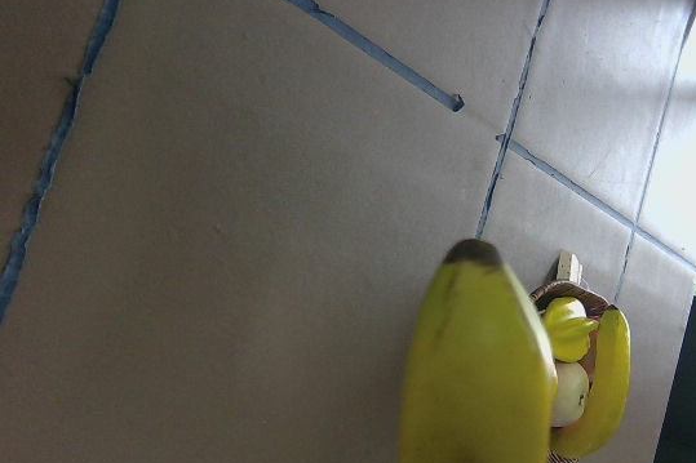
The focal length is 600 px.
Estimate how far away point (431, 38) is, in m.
0.515
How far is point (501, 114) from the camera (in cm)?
61.0
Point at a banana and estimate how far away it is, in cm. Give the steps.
Location: (581, 439)
Edge pixels: (574, 458), (628, 326)
Span in pixels = sqrt((628 - 574)^2 + (458 - 326)^2) = 143 px
Real span ≈ 15.9 cm
Depth = focal length * real span / span in pixels = 600 * 15.9 / 143 = 66.7 cm
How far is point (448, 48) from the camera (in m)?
0.533
